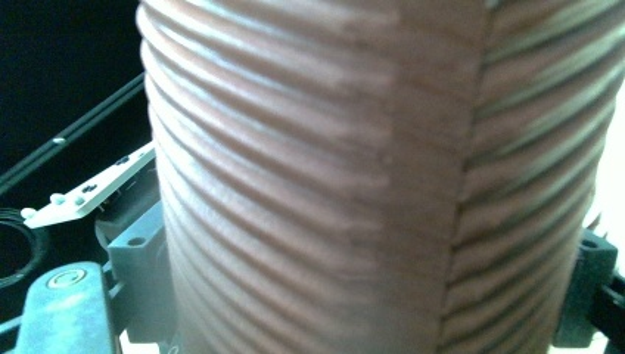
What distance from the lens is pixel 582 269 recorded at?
66 mm

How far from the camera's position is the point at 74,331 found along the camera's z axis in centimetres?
5.3

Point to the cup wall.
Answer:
(369, 177)

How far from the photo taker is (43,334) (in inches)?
2.07

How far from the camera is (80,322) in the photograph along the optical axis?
55mm

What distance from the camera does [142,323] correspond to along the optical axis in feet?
0.229

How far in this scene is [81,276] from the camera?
64mm
